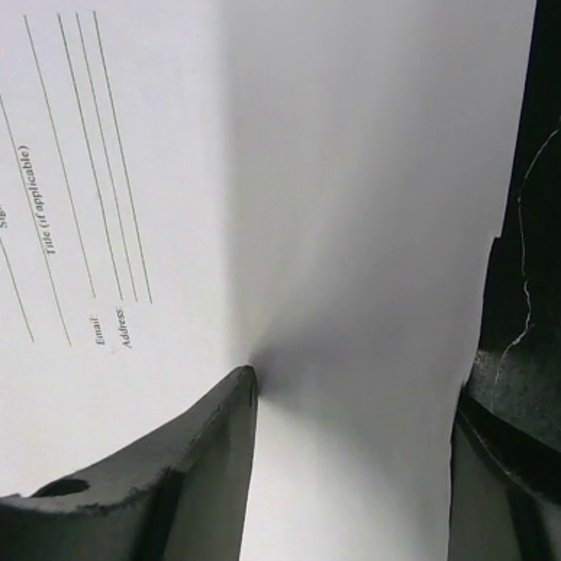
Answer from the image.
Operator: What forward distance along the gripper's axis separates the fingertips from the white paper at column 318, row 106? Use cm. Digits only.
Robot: 4.5
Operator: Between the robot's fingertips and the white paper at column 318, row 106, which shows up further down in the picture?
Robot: The robot's fingertips
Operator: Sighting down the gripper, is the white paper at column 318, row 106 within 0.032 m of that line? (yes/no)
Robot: No
